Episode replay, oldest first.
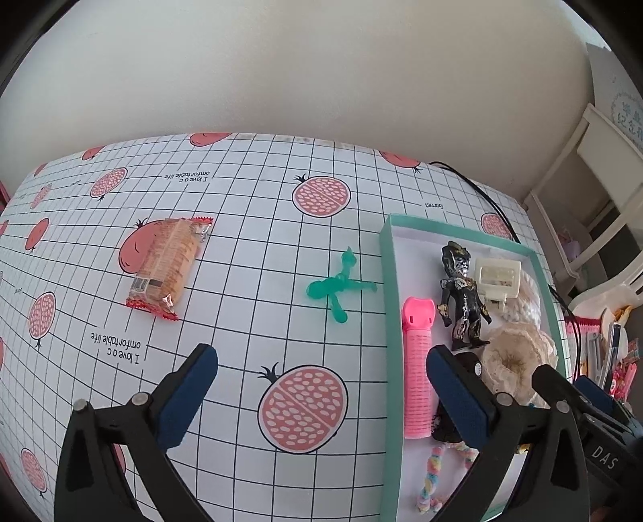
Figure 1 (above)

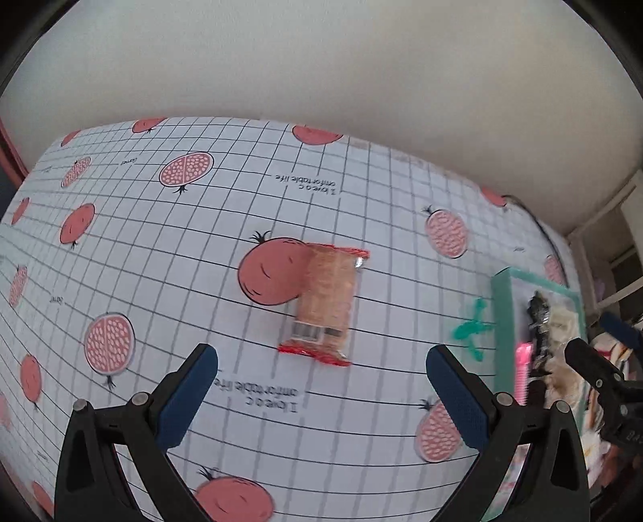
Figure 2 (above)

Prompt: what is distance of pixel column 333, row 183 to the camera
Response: 26.1 cm

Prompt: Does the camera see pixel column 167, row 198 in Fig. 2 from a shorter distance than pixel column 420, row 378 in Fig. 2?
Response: nope

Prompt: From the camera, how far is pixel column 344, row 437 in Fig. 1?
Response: 15.1 cm

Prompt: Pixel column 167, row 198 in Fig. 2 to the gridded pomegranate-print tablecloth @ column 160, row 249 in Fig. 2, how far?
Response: 6.7 cm

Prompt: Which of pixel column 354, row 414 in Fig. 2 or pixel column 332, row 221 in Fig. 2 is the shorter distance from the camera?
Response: pixel column 354, row 414 in Fig. 2

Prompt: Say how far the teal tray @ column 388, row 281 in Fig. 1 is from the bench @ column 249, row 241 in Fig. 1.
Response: 13.0 cm

